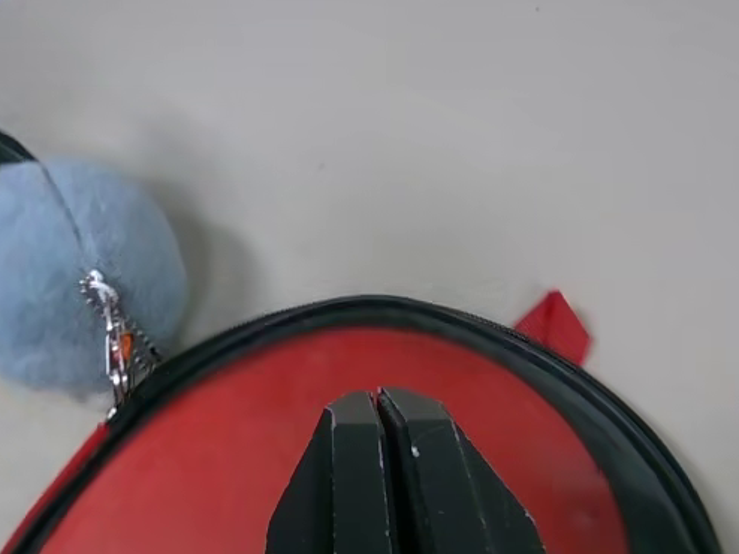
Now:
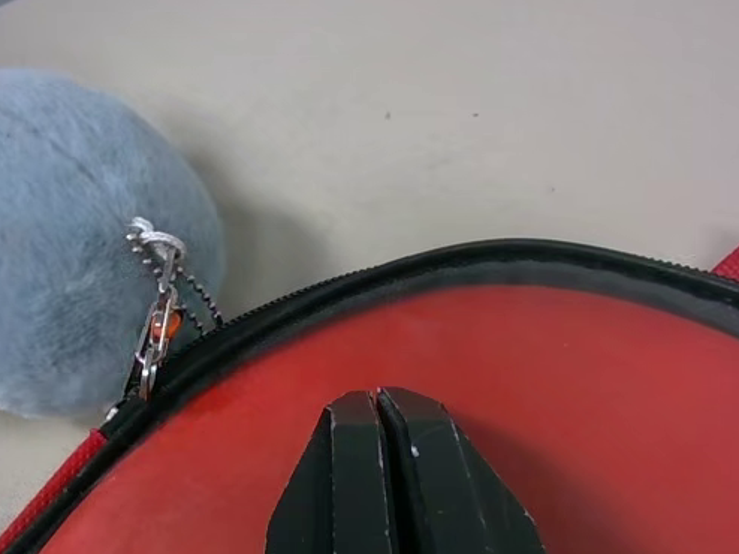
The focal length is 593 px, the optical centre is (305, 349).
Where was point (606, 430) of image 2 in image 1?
hidden
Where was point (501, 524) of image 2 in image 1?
on the gripper
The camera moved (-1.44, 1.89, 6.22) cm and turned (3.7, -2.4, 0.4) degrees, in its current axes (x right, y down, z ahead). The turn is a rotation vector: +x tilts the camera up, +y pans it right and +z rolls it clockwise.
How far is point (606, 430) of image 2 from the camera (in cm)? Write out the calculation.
Match in image 1: hidden, so can't triangulate
Depth by eye ~ 9.8 cm
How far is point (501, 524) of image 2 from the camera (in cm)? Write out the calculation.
Match in image 1: it moves with the camera, so can't triangulate
Depth by eye ~ 6.7 cm
